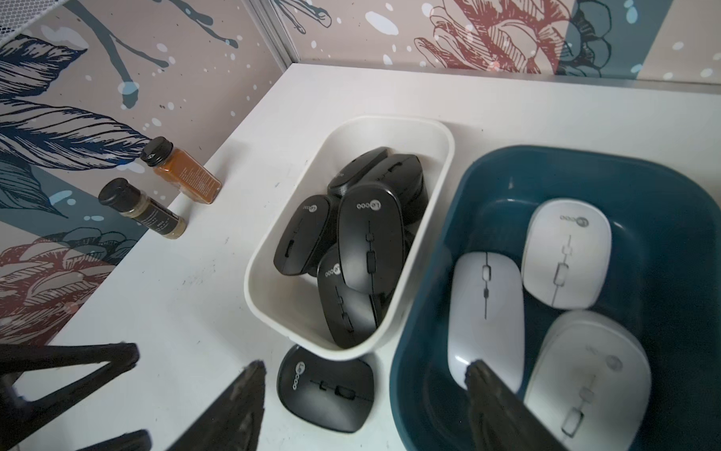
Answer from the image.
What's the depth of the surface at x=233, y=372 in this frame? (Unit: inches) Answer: About 11.9 in.
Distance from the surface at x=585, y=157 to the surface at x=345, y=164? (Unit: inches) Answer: About 10.1 in, straight-line.
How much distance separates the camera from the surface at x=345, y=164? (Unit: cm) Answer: Approximately 36.6 cm.
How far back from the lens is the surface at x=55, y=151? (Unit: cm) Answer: It's 41.4 cm away.
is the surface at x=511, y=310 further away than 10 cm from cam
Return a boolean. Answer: true
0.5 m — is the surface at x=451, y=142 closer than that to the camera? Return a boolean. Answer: true
